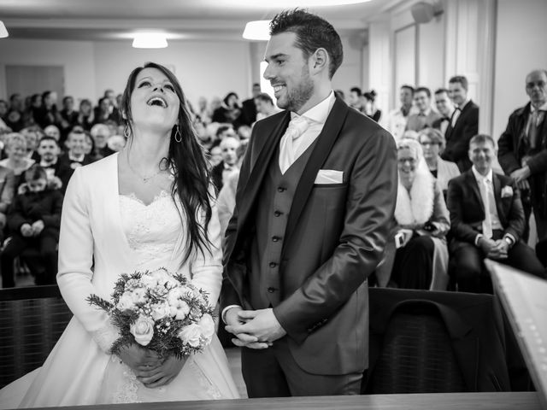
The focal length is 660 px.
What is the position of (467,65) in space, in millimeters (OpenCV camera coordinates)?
(2883, -2072, 9828)

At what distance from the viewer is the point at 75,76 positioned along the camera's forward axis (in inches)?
862

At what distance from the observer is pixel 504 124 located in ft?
29.6

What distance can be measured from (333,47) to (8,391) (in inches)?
60.1

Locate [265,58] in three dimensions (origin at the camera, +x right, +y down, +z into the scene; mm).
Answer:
(-26, -470, 2123)

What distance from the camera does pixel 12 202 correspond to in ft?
19.6

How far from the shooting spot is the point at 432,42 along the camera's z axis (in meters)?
12.5

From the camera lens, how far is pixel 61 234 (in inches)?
86.7

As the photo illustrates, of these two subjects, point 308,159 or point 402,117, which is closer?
point 308,159

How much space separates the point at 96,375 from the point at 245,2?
1172cm

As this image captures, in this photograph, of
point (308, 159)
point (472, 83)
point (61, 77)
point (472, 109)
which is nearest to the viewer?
point (308, 159)

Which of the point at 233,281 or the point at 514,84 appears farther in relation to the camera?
the point at 514,84

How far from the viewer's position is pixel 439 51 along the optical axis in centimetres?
1216

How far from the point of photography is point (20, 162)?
6828mm

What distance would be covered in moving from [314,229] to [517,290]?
3.68 ft

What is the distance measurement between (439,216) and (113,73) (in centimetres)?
1918

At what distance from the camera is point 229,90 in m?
23.2

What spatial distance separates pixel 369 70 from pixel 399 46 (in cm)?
221

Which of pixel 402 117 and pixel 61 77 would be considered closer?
pixel 402 117

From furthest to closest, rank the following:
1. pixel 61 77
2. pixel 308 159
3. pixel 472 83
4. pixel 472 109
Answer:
pixel 61 77 → pixel 472 83 → pixel 472 109 → pixel 308 159

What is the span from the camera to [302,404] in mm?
1366

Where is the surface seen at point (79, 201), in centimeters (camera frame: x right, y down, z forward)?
(-64, -1, 220)

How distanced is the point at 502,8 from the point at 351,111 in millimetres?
7945
